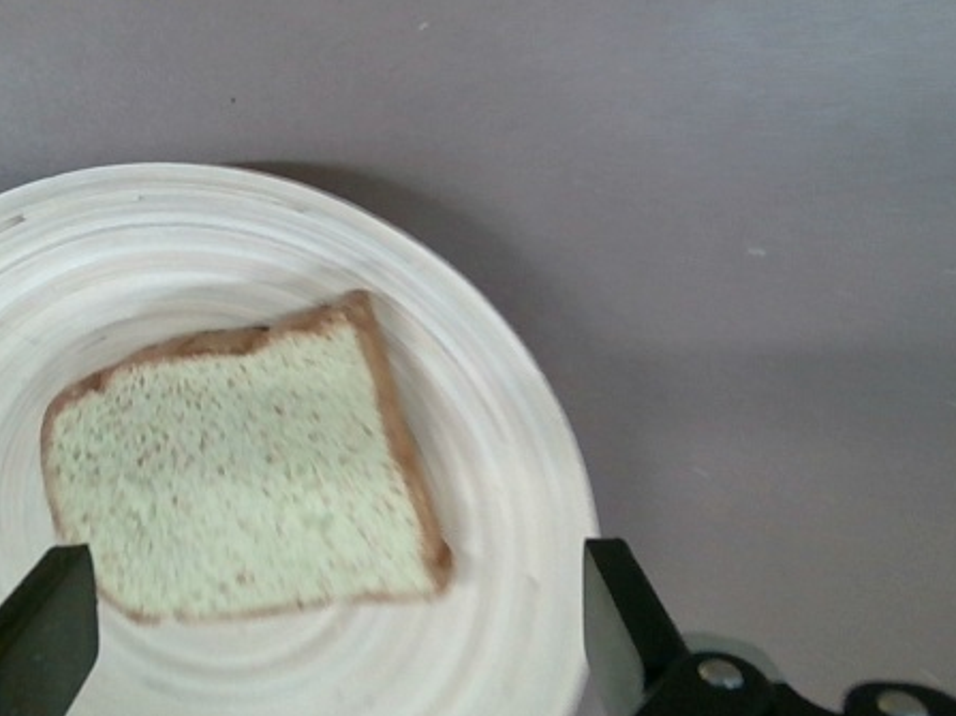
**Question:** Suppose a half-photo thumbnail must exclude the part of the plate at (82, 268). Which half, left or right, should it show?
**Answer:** right

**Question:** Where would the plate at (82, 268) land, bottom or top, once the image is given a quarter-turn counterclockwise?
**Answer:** bottom

